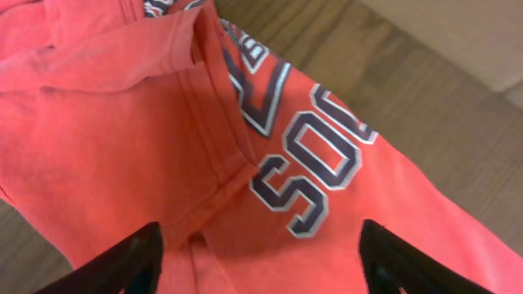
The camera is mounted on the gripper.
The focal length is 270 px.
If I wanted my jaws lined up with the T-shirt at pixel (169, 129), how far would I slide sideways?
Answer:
Left: 5.5cm.
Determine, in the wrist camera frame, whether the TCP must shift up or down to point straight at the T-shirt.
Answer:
Up.
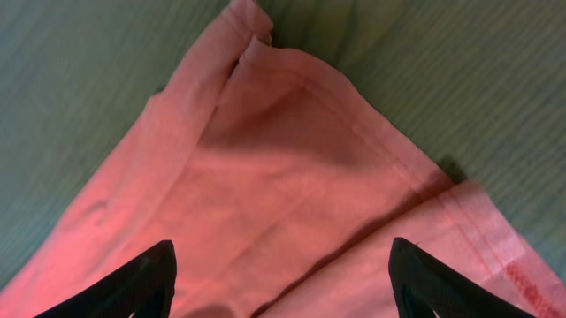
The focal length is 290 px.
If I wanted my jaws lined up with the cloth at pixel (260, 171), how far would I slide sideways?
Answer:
Left: 1.3cm.
